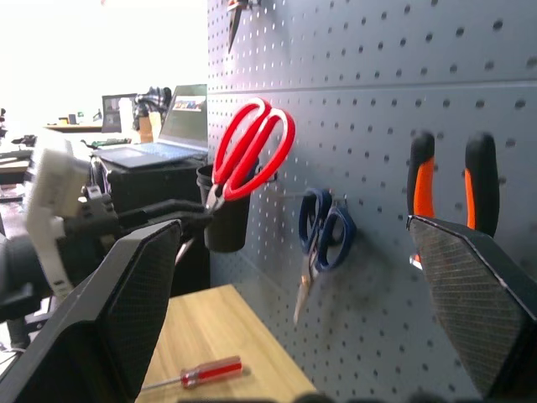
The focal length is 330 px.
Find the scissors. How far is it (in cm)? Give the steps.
Pixel: (232, 168)
Opposite edges: (226, 201), (274, 108)
Size in pixels = √((274 − 226)² + (201 − 108)²) = 105 px
Actual size ≈ 8.6 cm
Distance = focal length × actual size / size in pixels = 330 × 8.6 / 105 = 27.0 cm
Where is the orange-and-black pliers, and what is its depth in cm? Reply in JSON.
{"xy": [420, 164], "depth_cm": 20.5}
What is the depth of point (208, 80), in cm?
70.5
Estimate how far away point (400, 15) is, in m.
0.264
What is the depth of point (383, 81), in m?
0.284
